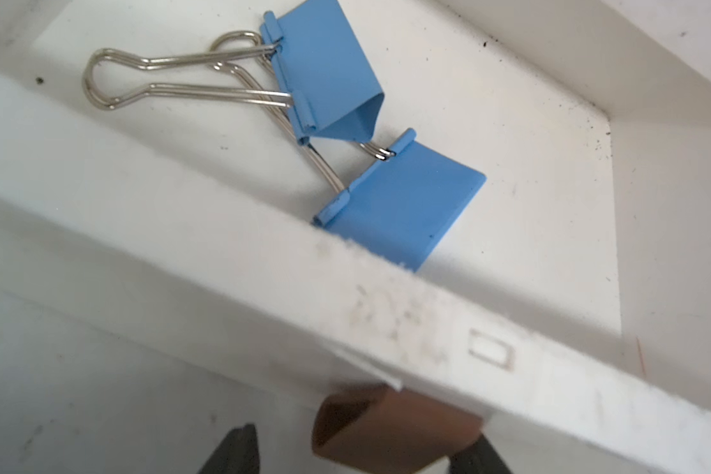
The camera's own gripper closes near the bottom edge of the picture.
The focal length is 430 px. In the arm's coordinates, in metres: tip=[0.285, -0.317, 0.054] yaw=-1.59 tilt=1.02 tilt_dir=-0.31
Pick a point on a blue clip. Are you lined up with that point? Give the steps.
Blue clip: at (321, 67)
Where the gripper would land if lowered straight down: (362, 452)
Offset right in the image ≈ -0.014 m
Offset up in the image ≈ 0.102 m
Image right, in the arm's axes = (cos(yaw), sin(yaw)) = (cos(-1.59), sin(-1.59)) = (-0.019, -1.000)
Image up, in the arm's axes = (-sin(yaw), cos(yaw)) = (1.000, -0.019)
Move = offset right × image right + offset up × image up = -0.014 × (-0.019, -1.000) + 0.102 × (1.000, -0.019) = (0.102, 0.012) m
Target = tip + move = (0.285, -0.317) + (0.102, 0.012) = (0.387, -0.305) m
Length of the move = √(0.102² + 0.012²) = 0.103 m
Lined up (within 0.02 m)? 0.103 ≥ 0.02, so no
